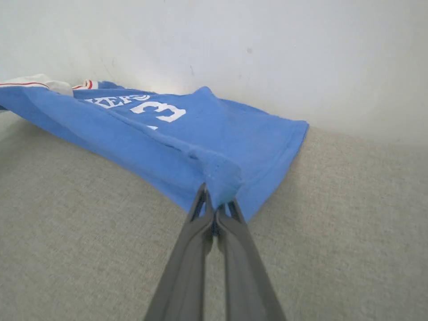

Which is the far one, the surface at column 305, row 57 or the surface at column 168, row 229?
surface at column 305, row 57
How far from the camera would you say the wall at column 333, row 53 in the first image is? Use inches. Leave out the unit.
13.1
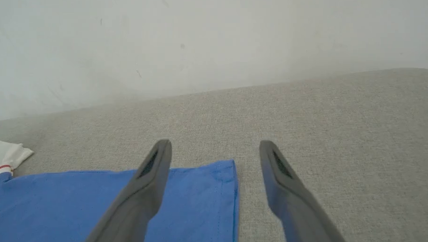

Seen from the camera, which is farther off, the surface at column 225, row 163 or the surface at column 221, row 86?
surface at column 221, row 86
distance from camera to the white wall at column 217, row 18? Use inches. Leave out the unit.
18.1
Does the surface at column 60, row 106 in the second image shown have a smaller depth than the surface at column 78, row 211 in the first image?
No.
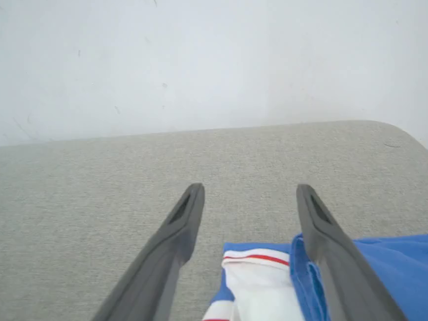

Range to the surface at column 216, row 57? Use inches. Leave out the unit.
19.7
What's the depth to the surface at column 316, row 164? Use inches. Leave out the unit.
11.5
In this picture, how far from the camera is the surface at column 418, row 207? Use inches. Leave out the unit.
8.6
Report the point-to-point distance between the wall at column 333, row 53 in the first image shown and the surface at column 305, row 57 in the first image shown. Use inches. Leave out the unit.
1.5
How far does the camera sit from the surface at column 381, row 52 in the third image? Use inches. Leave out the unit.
17.5
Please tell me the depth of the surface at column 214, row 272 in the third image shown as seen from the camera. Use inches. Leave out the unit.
8.0
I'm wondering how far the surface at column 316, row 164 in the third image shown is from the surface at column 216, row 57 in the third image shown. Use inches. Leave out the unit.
12.8
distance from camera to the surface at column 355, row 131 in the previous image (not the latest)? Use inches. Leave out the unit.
10.0
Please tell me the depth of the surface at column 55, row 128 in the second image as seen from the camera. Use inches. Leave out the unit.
16.1
